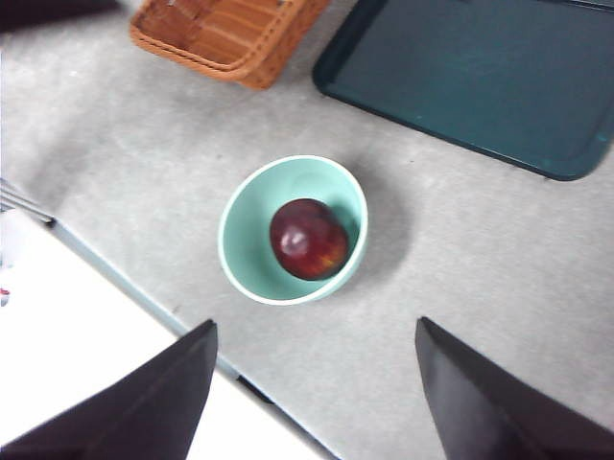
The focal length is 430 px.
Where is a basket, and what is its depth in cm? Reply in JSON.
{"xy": [231, 40], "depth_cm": 48.8}
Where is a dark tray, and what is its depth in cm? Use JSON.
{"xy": [508, 79], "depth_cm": 36.1}
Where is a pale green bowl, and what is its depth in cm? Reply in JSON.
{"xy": [303, 176], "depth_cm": 36.2}
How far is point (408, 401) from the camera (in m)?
0.307
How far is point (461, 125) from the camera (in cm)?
36.1
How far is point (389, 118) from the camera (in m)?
0.388
